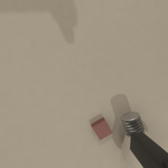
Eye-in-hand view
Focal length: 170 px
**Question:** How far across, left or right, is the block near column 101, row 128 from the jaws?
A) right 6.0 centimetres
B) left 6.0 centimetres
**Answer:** A

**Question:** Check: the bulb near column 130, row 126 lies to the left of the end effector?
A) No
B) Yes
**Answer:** A

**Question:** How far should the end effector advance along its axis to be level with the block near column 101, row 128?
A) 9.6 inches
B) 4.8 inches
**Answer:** B

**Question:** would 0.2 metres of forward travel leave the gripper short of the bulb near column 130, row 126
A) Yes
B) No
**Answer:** B

